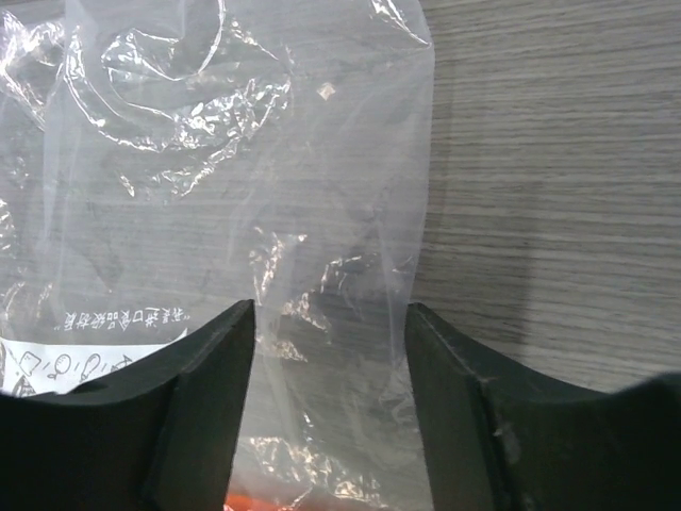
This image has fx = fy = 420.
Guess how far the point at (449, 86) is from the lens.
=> ~6.0 in.
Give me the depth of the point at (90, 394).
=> ~2.7 in.
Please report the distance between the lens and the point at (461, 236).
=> ~5.9 in.
